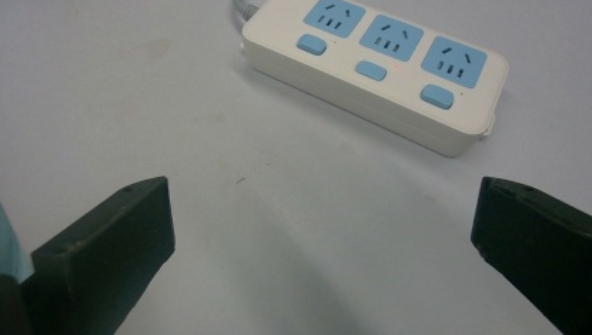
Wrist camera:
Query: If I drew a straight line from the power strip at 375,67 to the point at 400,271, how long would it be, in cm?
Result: 12.0 cm.
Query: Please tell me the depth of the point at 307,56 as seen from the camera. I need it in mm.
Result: 196 mm.
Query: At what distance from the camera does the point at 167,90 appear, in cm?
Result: 22.2 cm.
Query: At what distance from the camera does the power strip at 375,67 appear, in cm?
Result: 19.1 cm.
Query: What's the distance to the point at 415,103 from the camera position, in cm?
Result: 17.9 cm.
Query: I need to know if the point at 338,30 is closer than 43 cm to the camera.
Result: Yes.
